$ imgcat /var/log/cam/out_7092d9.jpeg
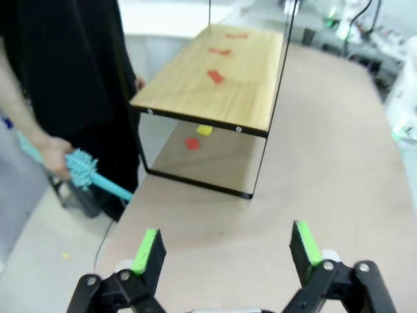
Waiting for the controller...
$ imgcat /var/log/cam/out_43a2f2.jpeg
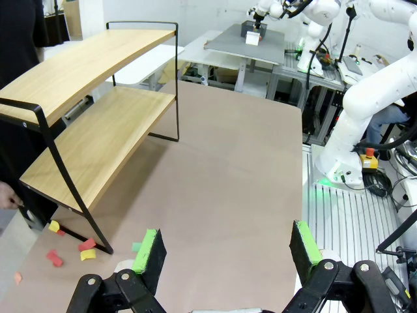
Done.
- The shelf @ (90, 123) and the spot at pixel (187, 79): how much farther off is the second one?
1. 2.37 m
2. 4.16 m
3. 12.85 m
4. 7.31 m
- 1
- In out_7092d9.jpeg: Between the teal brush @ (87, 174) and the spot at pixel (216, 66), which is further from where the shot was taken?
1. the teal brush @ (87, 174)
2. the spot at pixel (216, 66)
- 1
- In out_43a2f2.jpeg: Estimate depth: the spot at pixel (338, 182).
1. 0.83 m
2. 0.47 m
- 1
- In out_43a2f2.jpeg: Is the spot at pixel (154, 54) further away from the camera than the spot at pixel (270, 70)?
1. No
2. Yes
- 1
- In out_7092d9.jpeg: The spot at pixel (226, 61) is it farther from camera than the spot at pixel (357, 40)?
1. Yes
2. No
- 2
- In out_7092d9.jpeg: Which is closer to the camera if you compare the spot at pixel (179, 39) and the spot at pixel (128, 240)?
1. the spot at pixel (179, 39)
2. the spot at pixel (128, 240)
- 2
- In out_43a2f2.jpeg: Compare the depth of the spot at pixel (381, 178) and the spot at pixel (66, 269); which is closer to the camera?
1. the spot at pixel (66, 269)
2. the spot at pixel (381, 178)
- 1
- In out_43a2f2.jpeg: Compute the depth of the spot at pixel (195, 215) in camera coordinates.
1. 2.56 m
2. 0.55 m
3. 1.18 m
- 2
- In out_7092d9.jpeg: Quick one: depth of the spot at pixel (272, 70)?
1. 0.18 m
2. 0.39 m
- 2
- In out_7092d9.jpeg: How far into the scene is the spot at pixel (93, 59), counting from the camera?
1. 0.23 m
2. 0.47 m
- 2
